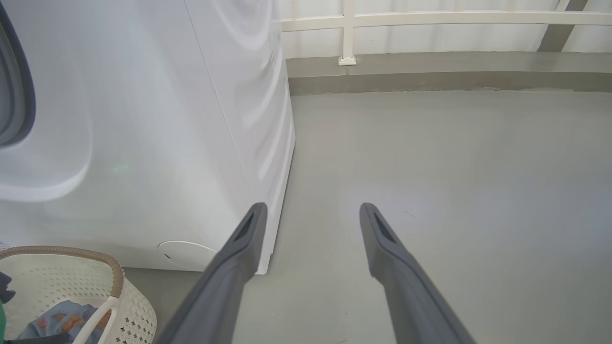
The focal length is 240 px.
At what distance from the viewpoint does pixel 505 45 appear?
0.914m

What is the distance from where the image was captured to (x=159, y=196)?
259mm

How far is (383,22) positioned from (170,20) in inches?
32.99

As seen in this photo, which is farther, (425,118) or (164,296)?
(425,118)

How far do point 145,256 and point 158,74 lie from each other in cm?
34.2

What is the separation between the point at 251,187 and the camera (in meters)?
0.315

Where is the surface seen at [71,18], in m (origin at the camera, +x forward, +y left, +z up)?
(0.138, 0.152, 0.099)

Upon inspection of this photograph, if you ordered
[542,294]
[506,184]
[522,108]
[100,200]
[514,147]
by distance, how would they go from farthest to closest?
1. [522,108]
2. [514,147]
3. [506,184]
4. [542,294]
5. [100,200]

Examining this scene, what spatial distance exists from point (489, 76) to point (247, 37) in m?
0.900

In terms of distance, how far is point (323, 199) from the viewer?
0.523 meters

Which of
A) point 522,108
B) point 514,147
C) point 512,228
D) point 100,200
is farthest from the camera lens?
point 522,108

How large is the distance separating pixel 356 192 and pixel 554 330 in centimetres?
37.3

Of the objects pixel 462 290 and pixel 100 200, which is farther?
pixel 462 290

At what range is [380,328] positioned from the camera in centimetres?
33.6

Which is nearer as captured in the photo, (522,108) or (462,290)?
(462,290)

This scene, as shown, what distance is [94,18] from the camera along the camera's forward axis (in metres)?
0.138

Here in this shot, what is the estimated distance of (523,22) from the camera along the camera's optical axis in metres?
0.753

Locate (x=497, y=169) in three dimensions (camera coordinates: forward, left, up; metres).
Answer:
(0.538, -0.451, 0.007)

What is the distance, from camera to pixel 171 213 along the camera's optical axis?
0.921 feet

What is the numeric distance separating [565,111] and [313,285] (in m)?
0.938

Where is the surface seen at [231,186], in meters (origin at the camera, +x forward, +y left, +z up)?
(0.254, 0.081, -0.016)

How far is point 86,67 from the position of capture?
160mm

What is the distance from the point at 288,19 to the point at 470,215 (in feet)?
2.626
